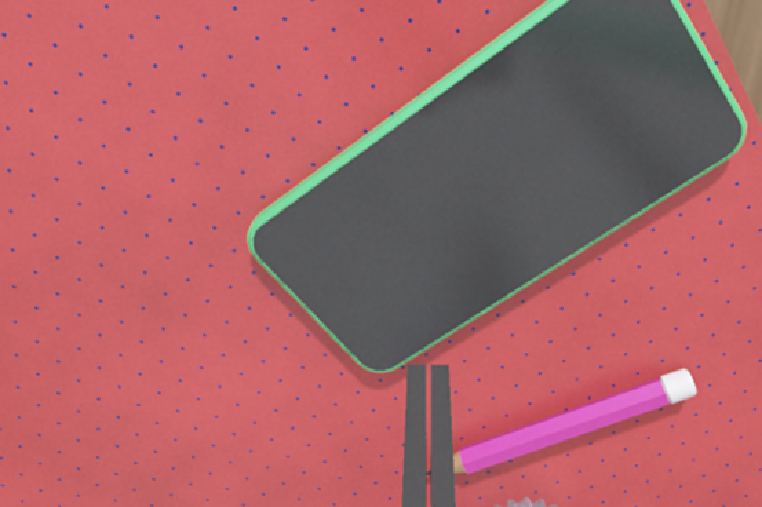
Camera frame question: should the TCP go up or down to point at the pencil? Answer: That's a move down.
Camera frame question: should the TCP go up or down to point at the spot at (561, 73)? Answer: That's a move up.
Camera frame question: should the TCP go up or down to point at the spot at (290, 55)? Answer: That's a move up.
